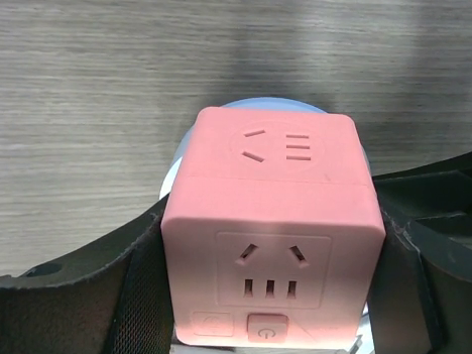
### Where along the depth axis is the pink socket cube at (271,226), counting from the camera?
9.7 centimetres

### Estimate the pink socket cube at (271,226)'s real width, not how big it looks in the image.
5.6 centimetres

